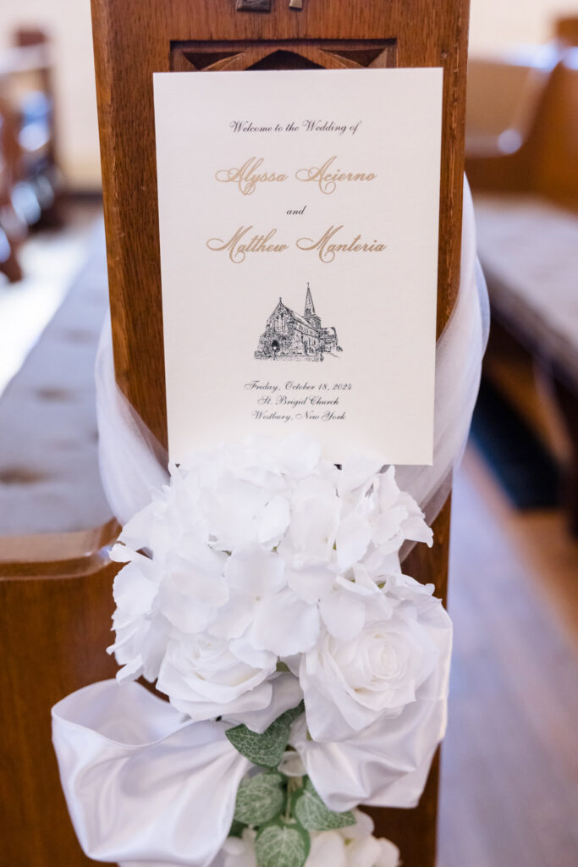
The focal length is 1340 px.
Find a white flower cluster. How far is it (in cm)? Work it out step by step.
Position in the image: (276, 589)
Edge pixels: (112, 551), (428, 627)
Size in pixels = √((428 − 112)² + (627 − 551)²) = 325 px
Physical size ≈ 16.2 cm
Depth = focal length × physical size / size in pixels = 1340 × 16.2 / 325 = 66.8 cm
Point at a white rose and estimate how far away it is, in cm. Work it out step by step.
Position in the image: (368, 666)
Edge pixels: (310, 731), (436, 599)
Size in pixels = √((436 − 310)² + (731 − 599)²) = 182 px
Physical size ≈ 9.1 cm
Depth = focal length × physical size / size in pixels = 1340 × 9.1 / 182 = 67.0 cm
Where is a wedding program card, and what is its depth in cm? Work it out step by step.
Position in the image: (300, 256)
Edge pixels: (293, 72), (327, 457)
Size in pixels = √((327 − 293)² + (457 − 72)²) = 386 px
Physical size ≈ 20.5 cm
Depth = focal length × physical size / size in pixels = 1340 × 20.5 / 386 = 71.2 cm
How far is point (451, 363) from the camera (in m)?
0.746
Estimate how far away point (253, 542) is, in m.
0.649
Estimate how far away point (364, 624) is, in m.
0.670
